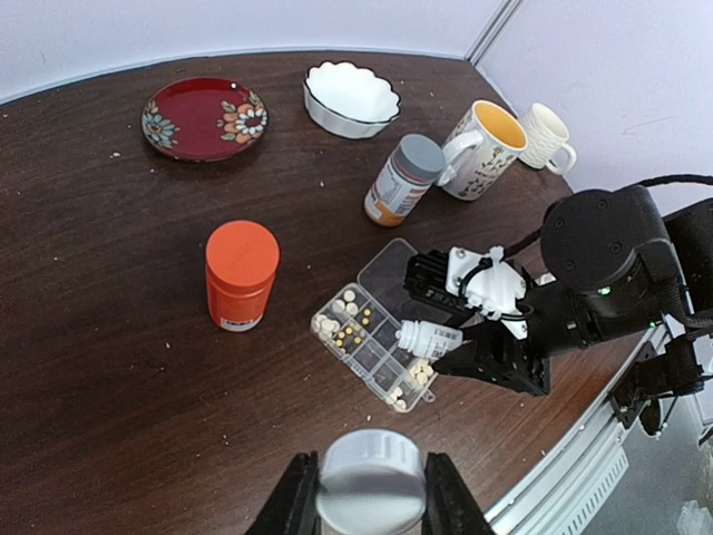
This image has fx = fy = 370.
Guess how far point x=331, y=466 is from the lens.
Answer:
Approx. 3.3in
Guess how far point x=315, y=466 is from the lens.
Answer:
Approx. 3.4in
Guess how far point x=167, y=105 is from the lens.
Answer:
Approx. 15.5in
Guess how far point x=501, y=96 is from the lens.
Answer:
Approx. 30.5in
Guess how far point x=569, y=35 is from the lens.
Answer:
Approx. 23.4in
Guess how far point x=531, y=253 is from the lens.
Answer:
Approx. 20.6in
